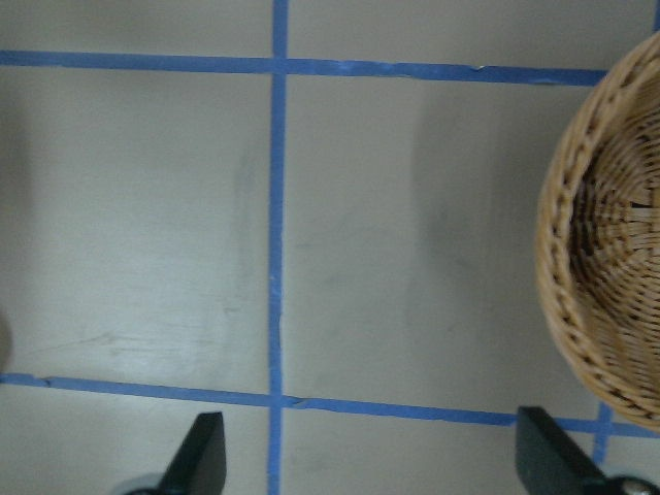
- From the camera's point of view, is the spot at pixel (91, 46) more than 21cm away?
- Yep
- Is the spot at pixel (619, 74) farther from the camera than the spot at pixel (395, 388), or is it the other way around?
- The spot at pixel (395, 388)
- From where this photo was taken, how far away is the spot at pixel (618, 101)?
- 23.8cm
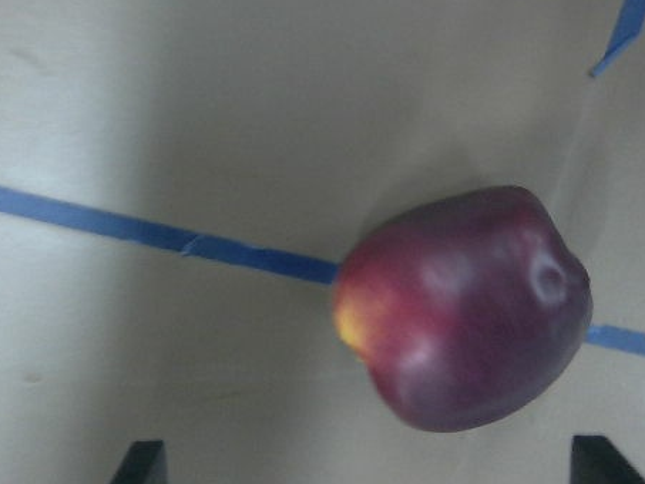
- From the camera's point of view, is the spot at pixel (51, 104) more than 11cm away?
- Yep
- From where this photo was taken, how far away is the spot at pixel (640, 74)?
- 24.7cm
